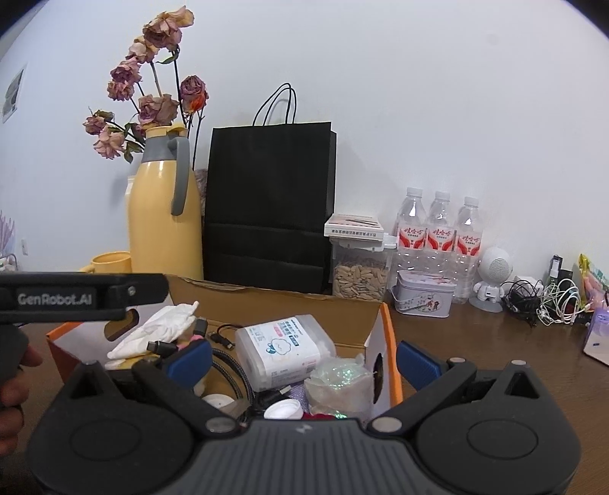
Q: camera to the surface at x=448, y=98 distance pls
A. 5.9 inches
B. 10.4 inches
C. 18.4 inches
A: C
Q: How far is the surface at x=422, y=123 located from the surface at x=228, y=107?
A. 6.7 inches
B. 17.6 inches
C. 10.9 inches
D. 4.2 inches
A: B
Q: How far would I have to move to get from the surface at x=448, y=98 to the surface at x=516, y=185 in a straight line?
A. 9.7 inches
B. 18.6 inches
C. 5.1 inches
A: A
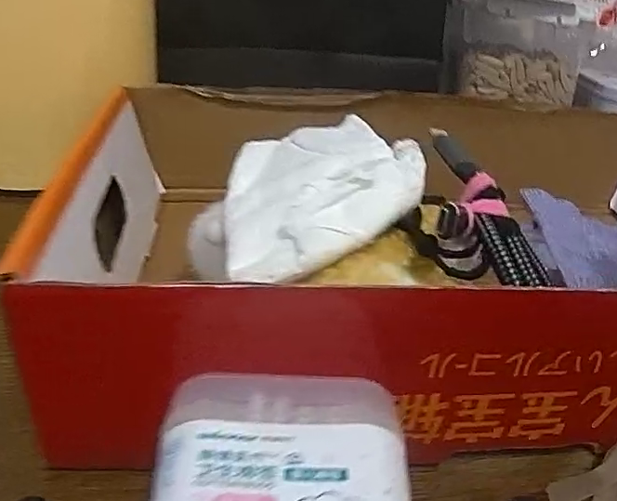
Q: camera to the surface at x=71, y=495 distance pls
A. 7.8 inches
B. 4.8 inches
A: A
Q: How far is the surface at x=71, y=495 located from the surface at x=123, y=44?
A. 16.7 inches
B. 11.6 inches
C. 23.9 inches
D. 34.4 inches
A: B
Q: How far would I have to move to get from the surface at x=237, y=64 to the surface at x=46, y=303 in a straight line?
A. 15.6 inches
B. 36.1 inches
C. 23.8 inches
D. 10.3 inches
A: A
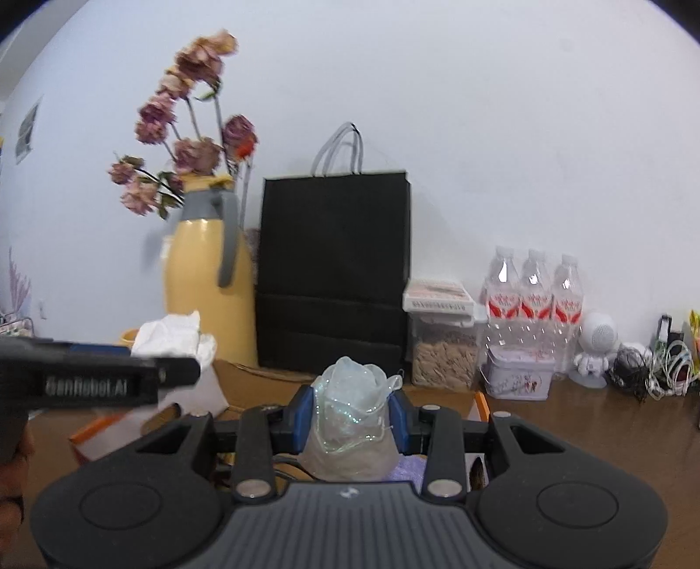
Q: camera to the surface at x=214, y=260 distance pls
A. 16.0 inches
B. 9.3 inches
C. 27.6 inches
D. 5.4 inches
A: A
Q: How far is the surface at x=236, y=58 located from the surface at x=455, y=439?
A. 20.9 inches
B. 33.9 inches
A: B
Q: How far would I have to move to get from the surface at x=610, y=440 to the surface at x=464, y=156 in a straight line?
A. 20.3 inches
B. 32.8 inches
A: A
